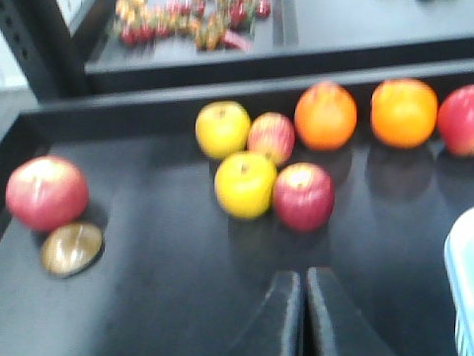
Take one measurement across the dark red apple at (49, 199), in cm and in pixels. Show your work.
Physical size ≈ 9.3 cm
Edge pixels: (30, 160), (62, 225)
Size in the image = √((62 - 30)² + (225 - 160)²) = 72 px
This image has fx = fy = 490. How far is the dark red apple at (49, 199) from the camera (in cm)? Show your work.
Distance from the camera = focal length × physical size / size in the image = 490 × 9.3 / 72 = 63.3 cm
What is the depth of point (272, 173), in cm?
62.7
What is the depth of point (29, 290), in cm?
58.2
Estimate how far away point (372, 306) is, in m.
0.532
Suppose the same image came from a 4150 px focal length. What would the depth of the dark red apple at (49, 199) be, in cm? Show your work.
Distance from the camera = focal length × physical size / size in the image = 4150 × 9.3 / 72 = 536.0 cm
